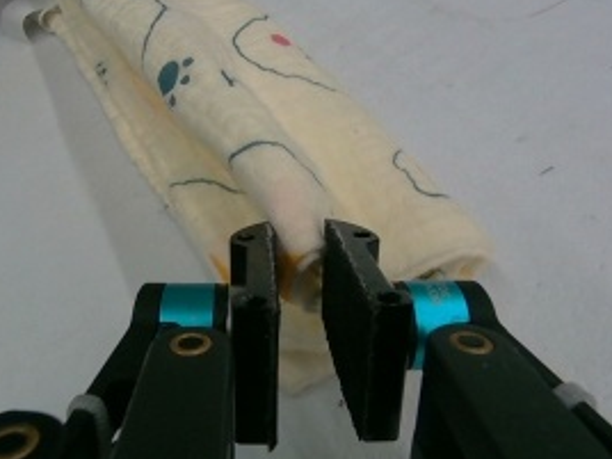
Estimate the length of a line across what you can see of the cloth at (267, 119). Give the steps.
Physical span ≈ 7.3 cm
Edges: (158, 193), (331, 78)
Span in the image = √((331 − 158)² + (193 − 78)²) = 208 px
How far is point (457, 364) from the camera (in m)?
0.063
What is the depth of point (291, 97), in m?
0.164
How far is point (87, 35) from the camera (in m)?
0.241
